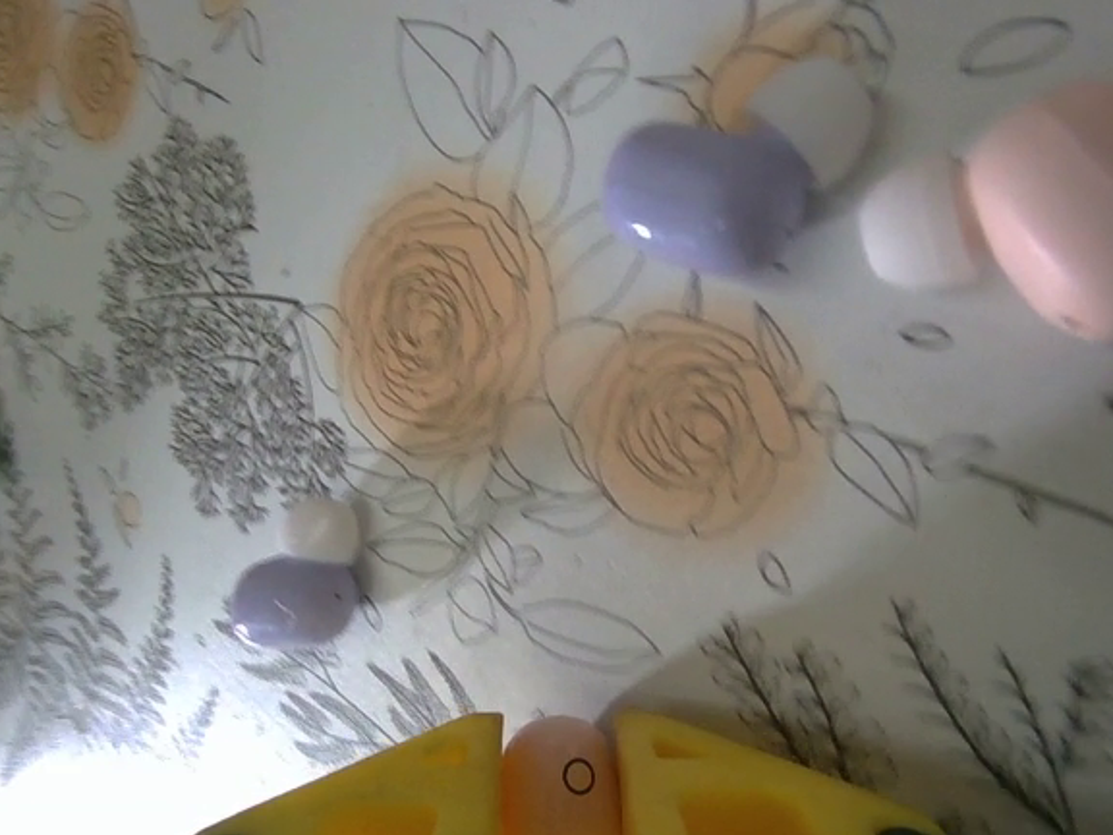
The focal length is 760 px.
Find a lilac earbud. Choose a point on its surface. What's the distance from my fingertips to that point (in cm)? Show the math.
Where the fingertips would meet: pixel (560, 750), depth ≈ 9.3 cm
Lilac earbud: pixel (710, 201), depth ≈ 7.4 cm
Ahead = object depth − fingertip depth = 7.4 − 9.3 = -1.9 cm
Right of the fingertips ≈ 1.4 cm
Down from the fingertips ≈ -6.1 cm
Total distance = √(ahead² + right² + down²) = √((-1.9)² + 1.4² + (-6.1)²) = 6.5 cm
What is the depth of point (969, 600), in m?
0.075
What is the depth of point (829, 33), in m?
0.079
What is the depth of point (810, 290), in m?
0.082
